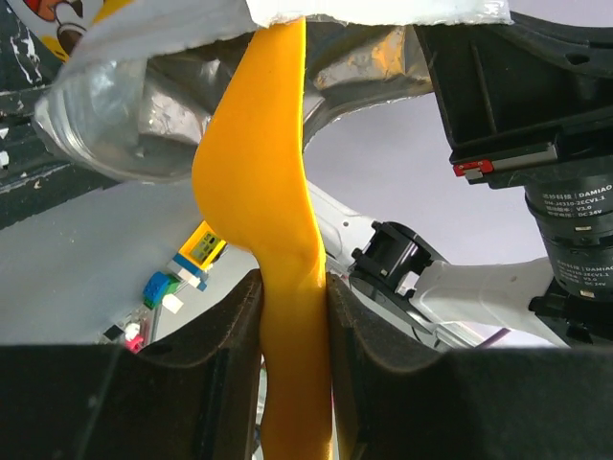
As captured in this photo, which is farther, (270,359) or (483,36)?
(483,36)

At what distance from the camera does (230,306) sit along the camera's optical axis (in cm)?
10.2

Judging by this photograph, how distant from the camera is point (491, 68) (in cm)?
18.2

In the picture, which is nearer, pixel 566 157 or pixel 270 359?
pixel 270 359

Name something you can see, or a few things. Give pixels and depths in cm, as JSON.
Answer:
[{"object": "yellow scoop", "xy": [273, 220], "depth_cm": 12.3}]

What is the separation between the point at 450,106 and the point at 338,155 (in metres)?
0.576

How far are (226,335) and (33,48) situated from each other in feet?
1.257

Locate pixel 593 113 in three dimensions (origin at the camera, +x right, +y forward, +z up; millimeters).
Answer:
(132, 166, 54)

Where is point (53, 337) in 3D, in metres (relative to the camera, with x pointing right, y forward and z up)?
(-0.406, 0.612, -0.173)

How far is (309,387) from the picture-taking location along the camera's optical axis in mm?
117

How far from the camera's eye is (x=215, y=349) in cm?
7.2

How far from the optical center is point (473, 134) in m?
0.201

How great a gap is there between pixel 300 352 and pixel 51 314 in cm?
59.9

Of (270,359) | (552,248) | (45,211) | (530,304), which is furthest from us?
(45,211)

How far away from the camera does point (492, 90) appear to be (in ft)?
0.609

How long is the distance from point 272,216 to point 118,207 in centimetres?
51.8

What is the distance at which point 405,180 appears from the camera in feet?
2.360

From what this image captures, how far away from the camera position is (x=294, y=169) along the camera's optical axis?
0.122 m
